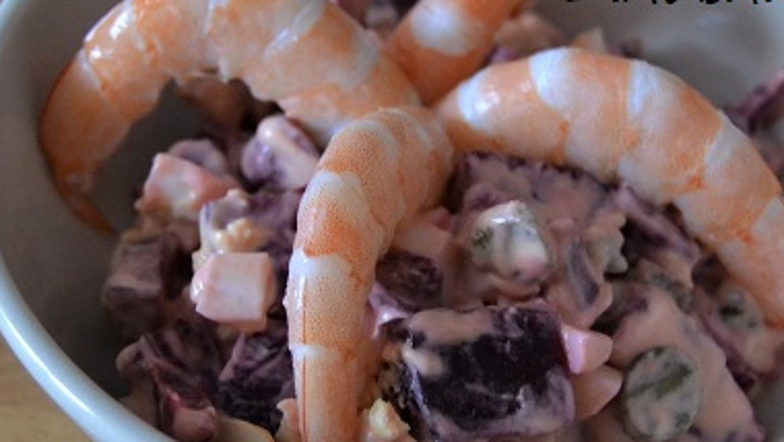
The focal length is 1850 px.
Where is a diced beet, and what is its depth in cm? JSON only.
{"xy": [485, 374], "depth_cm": 23.2}
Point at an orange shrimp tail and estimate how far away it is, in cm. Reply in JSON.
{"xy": [467, 7], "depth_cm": 27.5}
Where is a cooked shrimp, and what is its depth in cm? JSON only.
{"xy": [655, 162], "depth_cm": 25.3}
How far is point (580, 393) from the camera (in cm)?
23.8
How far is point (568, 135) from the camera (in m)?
0.25
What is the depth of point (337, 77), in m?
0.26
